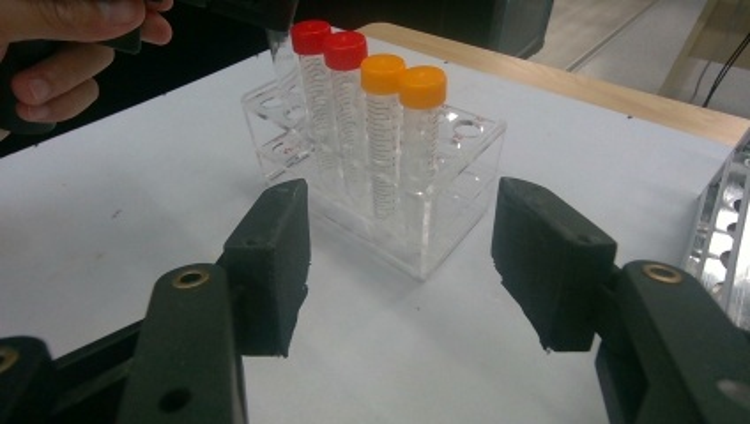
Can you estimate how wide the red cap at x=345, y=46 actually is (mm)? Return JSON.
Answer: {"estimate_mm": 20}
